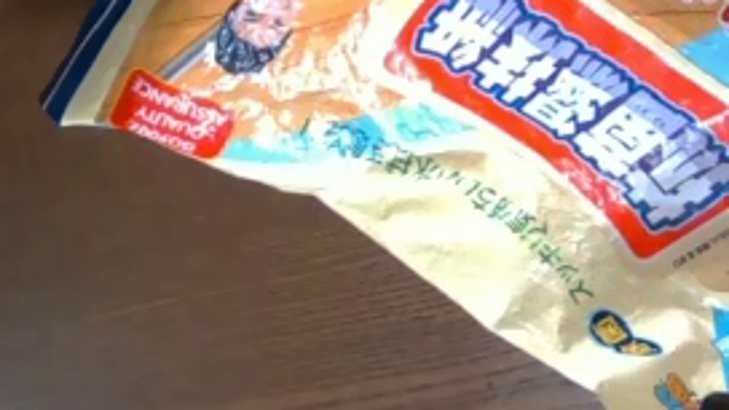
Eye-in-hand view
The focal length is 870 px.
Is the separation between the yellow snack bag @ (537, 95) and the camera under 30 cm? Yes.
Is the separation between the spot at (263, 314) and the camera under 19 cm? No.
Is the separation between the spot at (580, 194) and the camera under 14 cm? No.
Is the separation between the spot at (175, 167) and the camera under 10 cm? No.
